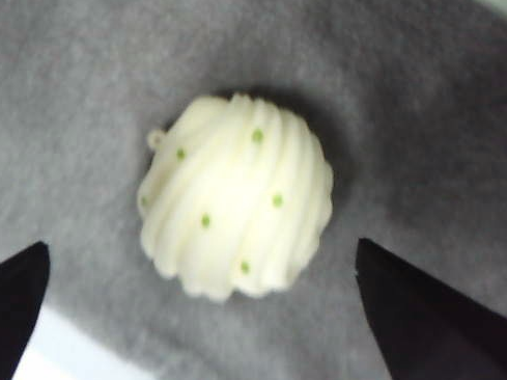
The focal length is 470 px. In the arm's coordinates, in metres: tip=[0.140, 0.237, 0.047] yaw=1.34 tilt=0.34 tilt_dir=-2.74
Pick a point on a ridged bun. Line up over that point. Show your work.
Ridged bun: at (236, 197)
Spot straight below the gripper: (206, 254)
Error right in the picture ≈ 0.008 m
Error up in the picture ≈ 0.016 m
Picture right, in the arm's axes = (cos(yaw), sin(yaw)) = (cos(1.34), sin(1.34)) = (0.229, 0.973)
Picture up, in the arm's axes = (-sin(yaw), cos(yaw)) = (-0.973, 0.229)
Move = error right * picture right + error up * picture up = 0.008 * (0.229, 0.973) + 0.016 * (-0.973, 0.229) = (-0.014, 0.011) m
Goal = tip + move = (0.140, 0.237) + (-0.014, 0.011) = (0.126, 0.248) m
Distance to move = sqrt((-0.014)^2 + 0.011^2) = 0.018 m
Lined up to begin with (within 0.02 m)? 0.018 < 0.02, so yes
